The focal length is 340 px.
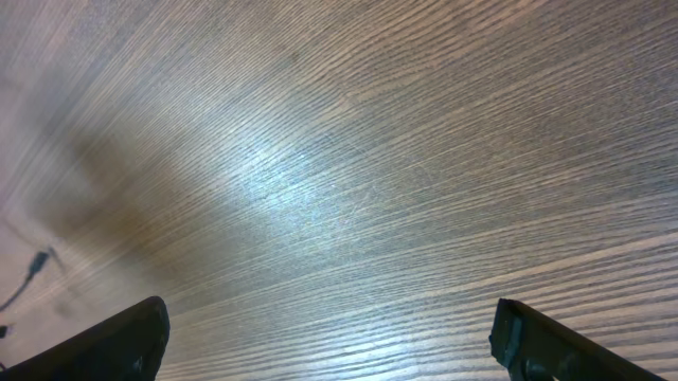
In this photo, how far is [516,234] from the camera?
18.4 cm

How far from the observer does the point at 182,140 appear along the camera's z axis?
28.0 cm

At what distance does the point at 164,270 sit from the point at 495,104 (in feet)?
1.024

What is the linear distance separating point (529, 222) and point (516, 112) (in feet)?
0.190

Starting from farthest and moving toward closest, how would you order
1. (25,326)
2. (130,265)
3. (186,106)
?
(25,326), (130,265), (186,106)

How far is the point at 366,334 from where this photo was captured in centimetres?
24.0

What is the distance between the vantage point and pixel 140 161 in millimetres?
309

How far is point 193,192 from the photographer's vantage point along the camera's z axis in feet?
0.941

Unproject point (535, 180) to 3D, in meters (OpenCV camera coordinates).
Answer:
(0.102, -0.005, 0.174)

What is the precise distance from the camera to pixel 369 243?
0.734 feet

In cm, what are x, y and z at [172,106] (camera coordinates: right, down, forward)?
(-13.3, -6.8, 27.8)

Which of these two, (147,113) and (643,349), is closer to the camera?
(643,349)

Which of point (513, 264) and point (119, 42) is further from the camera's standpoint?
point (119, 42)

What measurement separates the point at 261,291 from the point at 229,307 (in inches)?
1.70

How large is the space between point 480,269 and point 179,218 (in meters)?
0.245

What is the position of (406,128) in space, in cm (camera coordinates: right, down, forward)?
(4.1, -3.5, 19.8)

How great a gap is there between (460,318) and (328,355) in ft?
0.349

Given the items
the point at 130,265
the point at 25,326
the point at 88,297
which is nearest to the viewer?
the point at 130,265

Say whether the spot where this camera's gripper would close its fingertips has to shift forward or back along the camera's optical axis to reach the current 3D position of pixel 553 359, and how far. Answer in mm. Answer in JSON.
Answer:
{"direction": "back", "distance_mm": 23}

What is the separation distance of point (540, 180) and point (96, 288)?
452 millimetres

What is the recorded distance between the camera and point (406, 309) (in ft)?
0.727

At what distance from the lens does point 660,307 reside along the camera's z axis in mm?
162

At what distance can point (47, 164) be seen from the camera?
0.384m

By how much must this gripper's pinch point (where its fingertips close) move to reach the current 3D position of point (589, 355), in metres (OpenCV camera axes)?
(0.048, -0.004, -0.031)

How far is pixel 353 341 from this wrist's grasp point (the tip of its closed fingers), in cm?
16.8

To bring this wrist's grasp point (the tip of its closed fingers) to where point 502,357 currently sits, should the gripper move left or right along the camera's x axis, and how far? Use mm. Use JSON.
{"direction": "right", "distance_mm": 46}

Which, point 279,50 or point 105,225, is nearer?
point 279,50
